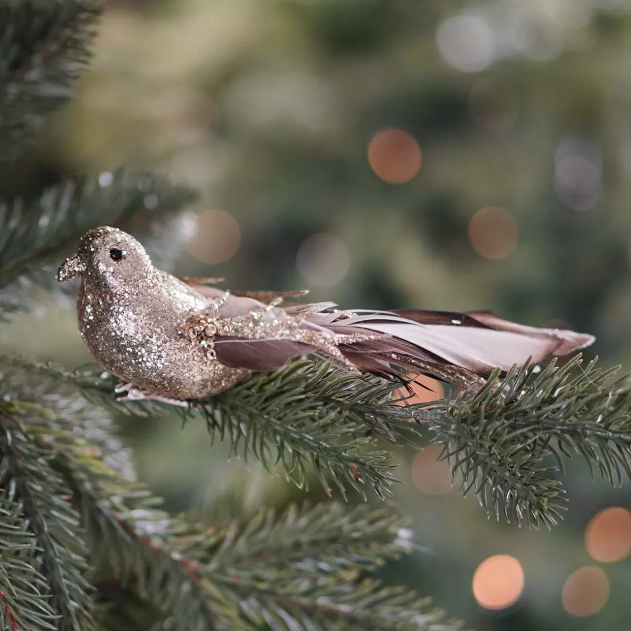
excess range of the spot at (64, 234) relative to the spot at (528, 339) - 7 cm
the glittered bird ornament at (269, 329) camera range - 30 cm
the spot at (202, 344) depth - 30 cm
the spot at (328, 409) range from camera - 30 cm
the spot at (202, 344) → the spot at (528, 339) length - 11 cm
